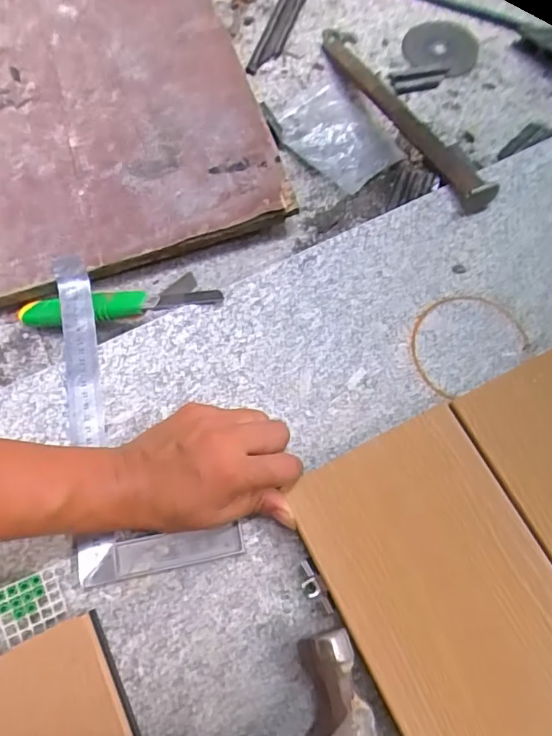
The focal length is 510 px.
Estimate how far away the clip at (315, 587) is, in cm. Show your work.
Edges: (301, 561), (330, 615)
True size across the view ≈ 4.4 cm
Size in the image = √((330 - 301)² + (615 - 561)²) = 61 px
Distance from the camera = focal length · true size / size in the image = 510 · 4.4 / 61 = 36.8 cm
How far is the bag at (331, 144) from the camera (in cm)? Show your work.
Edges: (300, 96), (368, 182)
True size across the view ≈ 12.7 cm
Size in the image = √((368 - 300)² + (182 - 96)²) = 110 px
Distance from the camera = focal length · true size / size in the image = 510 · 12.7 / 110 = 58.9 cm
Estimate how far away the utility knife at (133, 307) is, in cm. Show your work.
Edges: (18, 318), (220, 291)
True size across the view ≈ 19.1 cm
Size in the image = √((220 - 18)² + (318 - 291)²) = 204 px
Distance from the camera = focal length · true size / size in the image = 510 · 19.1 / 204 = 47.8 cm
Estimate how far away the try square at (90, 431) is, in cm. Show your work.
Edges: (69, 256), (142, 577)
True size across the view ≈ 27.1 cm
Size in the image = √((142 - 69)² + (577 - 256)²) = 329 px
Distance from the camera = focal length · true size / size in the image = 510 · 27.1 / 329 = 42.0 cm
